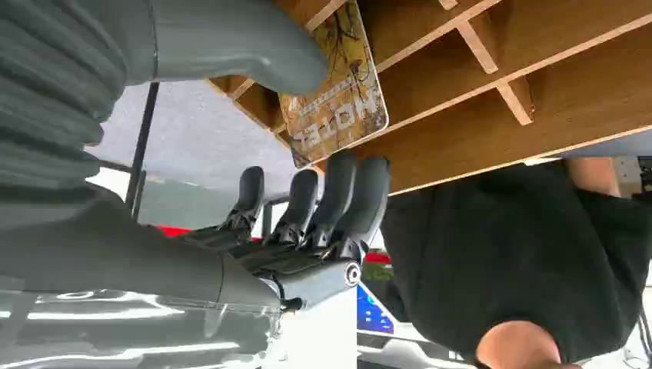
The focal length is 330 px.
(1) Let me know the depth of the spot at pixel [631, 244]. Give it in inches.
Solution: 25.6 in
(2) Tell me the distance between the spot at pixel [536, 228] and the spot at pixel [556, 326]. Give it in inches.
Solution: 7.0 in
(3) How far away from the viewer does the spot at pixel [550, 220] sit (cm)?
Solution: 65.1 cm
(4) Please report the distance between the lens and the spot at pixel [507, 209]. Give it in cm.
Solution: 67.0 cm
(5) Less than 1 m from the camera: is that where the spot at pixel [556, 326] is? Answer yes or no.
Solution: Yes
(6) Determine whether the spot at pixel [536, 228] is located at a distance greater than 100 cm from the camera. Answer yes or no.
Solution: No
